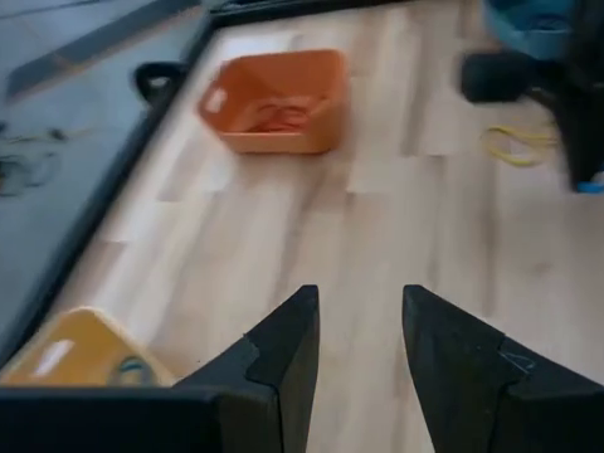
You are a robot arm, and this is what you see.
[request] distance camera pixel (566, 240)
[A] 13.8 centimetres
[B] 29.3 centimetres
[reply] [B] 29.3 centimetres
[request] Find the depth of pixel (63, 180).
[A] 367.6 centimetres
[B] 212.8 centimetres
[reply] [B] 212.8 centimetres
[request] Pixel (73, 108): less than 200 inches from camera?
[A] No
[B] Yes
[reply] [B] Yes
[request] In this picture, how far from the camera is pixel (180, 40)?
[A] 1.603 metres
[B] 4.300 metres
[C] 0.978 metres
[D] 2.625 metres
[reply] [D] 2.625 metres
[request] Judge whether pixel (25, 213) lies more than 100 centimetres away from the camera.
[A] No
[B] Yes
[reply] [B] Yes
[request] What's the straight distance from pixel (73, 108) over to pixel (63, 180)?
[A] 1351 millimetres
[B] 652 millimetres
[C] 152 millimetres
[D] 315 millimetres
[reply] [B] 652 millimetres
